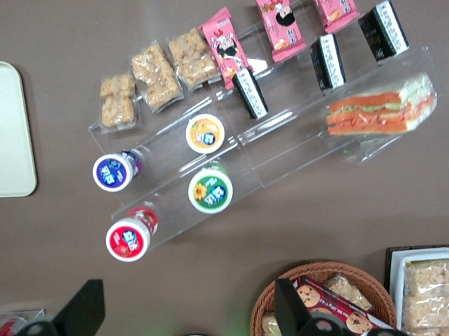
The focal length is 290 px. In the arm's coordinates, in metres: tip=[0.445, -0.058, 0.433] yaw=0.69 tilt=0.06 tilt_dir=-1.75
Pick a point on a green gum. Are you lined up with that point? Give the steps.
Green gum: at (212, 189)
Going straight down, the gripper lands at: (211, 195)
Offset right in the image ≈ 0.001 m
Offset up in the image ≈ 0.009 m
Image right, in the arm's axes = (cos(yaw), sin(yaw)) = (cos(0.69), sin(0.69)) = (0.771, 0.637)
Image up, in the arm's axes = (-sin(yaw), cos(yaw)) = (-0.637, 0.771)
Move = offset right × image right + offset up × image up = 0.001 × (0.771, 0.637) + 0.009 × (-0.637, 0.771) = (-0.005, 0.008) m
New position = tip + move = (0.445, -0.058) + (-0.005, 0.008) = (0.440, -0.050) m
Distance to move = √((-0.005)² + 0.008²) = 0.009 m
Lined up (within 0.02 m)? 0.009 < 0.02, so yes
